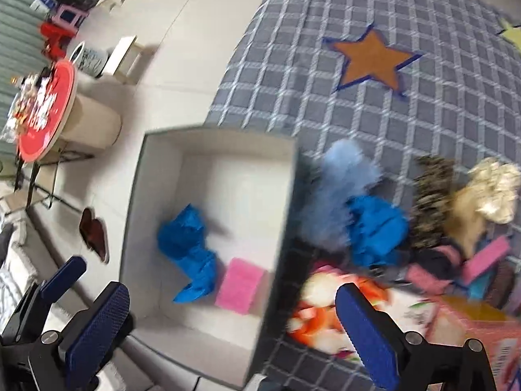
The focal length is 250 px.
Tell me how wide the pink foam sponge near column 237, row 291 is.
Answer:
Roughly 46 mm.
Estimate the distance that separates the blue cloth near column 180, row 238 and the pink foam sponge near column 237, row 291.
Answer:
Roughly 109 mm.
How far away from the viewer does the blue cloth near column 180, row 238 sit?
Answer:
Roughly 352 mm.
From this vantage point, how far off is the pink foam sponge near column 237, row 291?
Answer:
Roughly 317 mm.
